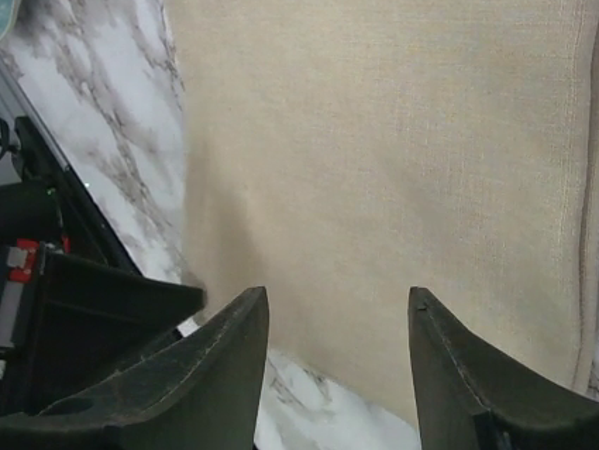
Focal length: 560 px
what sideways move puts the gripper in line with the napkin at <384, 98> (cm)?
1.8 centimetres right
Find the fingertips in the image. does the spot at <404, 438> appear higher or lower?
lower
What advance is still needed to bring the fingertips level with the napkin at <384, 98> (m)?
approx. 0.126 metres
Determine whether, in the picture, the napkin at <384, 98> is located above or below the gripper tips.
above
